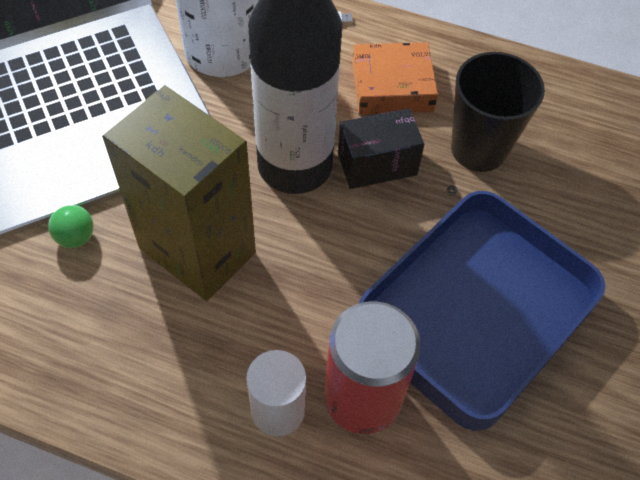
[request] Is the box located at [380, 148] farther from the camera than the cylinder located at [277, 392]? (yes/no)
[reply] yes
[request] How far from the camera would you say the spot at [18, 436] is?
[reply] 65.9 cm
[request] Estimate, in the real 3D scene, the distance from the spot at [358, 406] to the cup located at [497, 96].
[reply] 36.0 cm
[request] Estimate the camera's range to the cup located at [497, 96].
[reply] 78.6 cm
